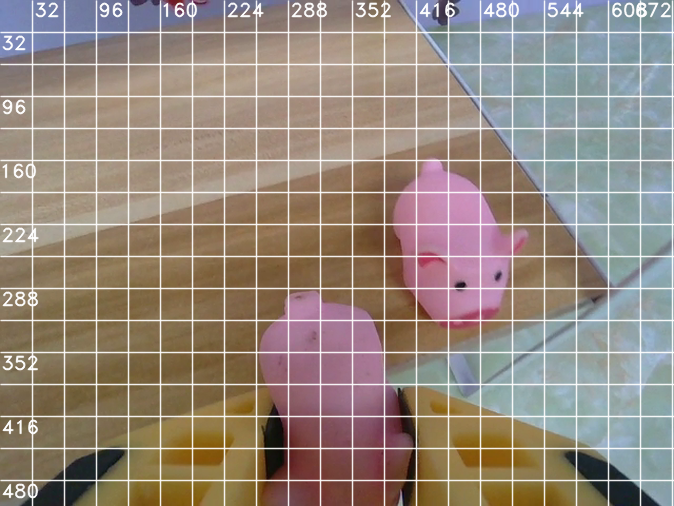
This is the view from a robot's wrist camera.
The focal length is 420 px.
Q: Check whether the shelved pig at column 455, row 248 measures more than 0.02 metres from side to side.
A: yes
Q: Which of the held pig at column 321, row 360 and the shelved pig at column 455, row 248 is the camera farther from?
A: the shelved pig
